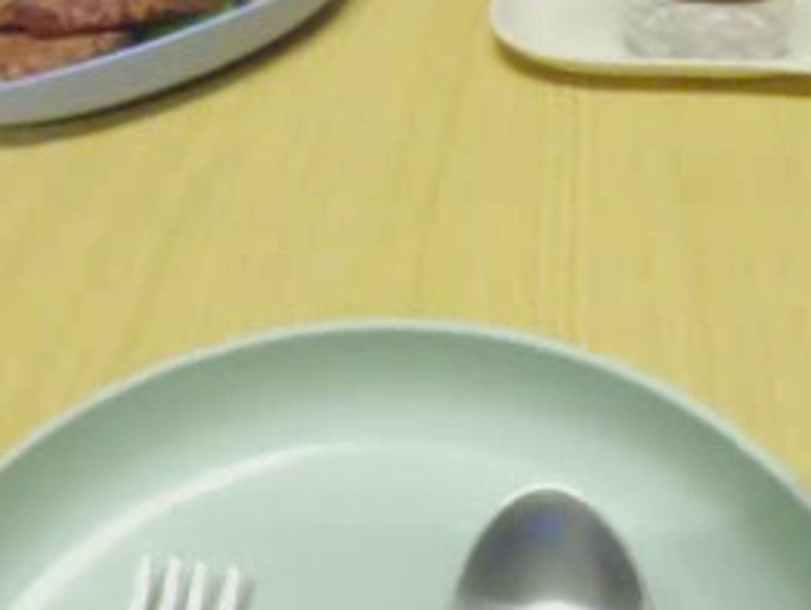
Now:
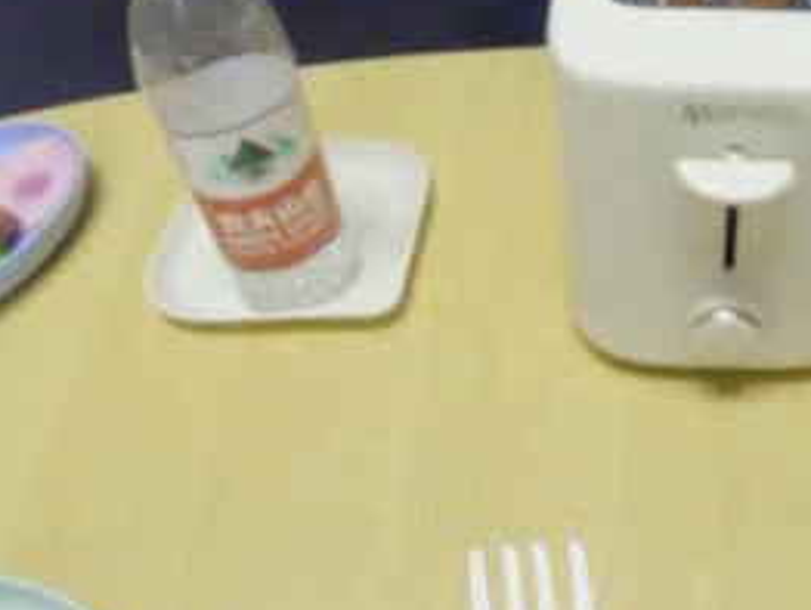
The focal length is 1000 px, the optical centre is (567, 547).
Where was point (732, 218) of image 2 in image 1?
out of view
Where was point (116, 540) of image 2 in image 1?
[561, 315]
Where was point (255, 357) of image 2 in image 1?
[692, 117]
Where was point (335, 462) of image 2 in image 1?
out of view
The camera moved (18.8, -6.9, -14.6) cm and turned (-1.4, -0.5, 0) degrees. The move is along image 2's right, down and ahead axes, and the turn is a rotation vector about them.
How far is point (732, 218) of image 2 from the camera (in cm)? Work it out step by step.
Same point in image 1: out of view, so can't triangulate
Depth ~ 32.3 cm
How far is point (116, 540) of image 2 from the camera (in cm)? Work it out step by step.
Same point in image 1: (561, 315)
Lens distortion: too large to triangulate
Depth ~ 38.6 cm
